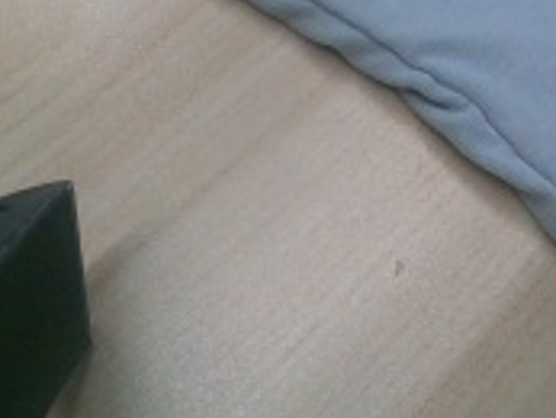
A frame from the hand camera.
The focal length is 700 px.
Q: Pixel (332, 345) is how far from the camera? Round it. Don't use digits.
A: ten centimetres
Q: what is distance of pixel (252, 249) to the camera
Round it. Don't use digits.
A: eleven centimetres
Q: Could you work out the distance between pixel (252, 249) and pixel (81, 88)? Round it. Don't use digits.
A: four centimetres
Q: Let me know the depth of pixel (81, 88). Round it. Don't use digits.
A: twelve centimetres
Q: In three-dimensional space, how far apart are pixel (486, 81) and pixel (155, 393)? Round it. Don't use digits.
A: seven centimetres
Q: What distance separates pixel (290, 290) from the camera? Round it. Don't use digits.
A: ten centimetres
